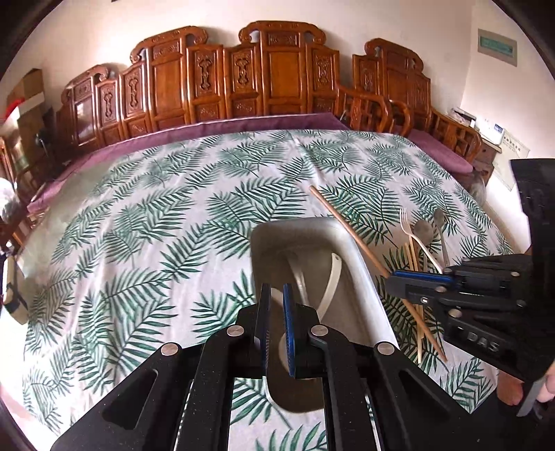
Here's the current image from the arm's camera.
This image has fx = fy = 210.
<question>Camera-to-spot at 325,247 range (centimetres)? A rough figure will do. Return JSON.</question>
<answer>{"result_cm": 30}</answer>
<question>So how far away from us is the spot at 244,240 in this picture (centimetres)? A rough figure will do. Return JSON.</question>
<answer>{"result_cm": 31}</answer>
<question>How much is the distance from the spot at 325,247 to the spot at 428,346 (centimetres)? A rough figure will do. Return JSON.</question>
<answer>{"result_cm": 20}</answer>
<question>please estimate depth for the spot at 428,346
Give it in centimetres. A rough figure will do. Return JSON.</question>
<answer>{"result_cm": 19}</answer>
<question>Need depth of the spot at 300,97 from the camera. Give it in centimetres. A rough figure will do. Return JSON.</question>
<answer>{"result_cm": 110}</answer>
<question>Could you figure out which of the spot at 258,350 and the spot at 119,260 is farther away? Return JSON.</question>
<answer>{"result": "spot at 119,260"}</answer>
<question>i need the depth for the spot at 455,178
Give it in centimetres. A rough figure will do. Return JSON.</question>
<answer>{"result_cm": 88}</answer>
